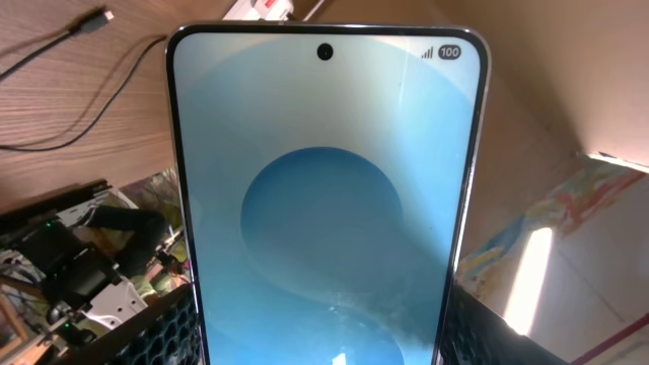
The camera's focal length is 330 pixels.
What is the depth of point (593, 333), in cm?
232.3
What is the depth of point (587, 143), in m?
0.78
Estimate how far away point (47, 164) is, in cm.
42.3
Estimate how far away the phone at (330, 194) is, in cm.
8.0
